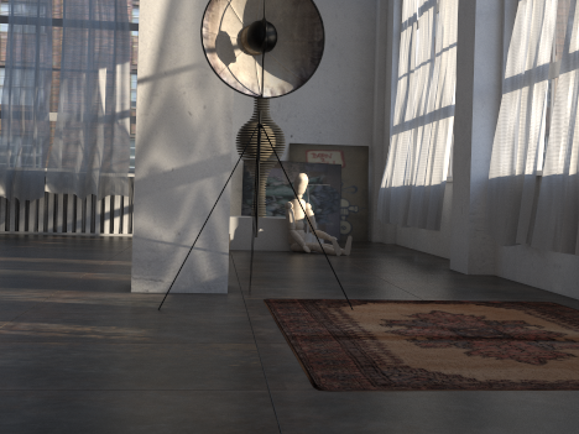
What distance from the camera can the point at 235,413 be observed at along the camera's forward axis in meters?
3.15

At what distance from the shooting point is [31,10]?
50.6 ft

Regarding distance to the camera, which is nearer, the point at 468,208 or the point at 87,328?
the point at 87,328

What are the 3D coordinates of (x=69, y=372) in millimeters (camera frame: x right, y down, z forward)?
(-735, 527, 3834)

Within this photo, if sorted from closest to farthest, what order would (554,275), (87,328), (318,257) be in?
1. (87,328)
2. (554,275)
3. (318,257)

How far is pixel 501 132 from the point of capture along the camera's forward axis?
8508 mm

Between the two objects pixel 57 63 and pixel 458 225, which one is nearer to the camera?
pixel 458 225

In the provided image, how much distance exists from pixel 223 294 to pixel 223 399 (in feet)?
11.5

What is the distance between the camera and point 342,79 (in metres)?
15.9

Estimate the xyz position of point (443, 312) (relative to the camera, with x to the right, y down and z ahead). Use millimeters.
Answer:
(848, 525, 5988)

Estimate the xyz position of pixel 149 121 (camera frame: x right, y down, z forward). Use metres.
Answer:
(-0.86, -0.59, 6.90)

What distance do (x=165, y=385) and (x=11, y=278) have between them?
14.4 feet

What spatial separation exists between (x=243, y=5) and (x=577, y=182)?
7.40 feet

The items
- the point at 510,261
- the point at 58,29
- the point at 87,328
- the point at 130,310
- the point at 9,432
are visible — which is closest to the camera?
the point at 9,432

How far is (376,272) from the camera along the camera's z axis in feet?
30.1

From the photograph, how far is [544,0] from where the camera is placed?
794cm

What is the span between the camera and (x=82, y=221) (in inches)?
606

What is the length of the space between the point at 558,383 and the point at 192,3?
4030 mm

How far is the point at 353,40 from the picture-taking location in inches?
626

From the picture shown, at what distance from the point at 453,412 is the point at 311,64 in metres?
3.63

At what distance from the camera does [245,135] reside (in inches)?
497

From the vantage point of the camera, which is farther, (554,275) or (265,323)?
(554,275)

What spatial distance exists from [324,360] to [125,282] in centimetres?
370
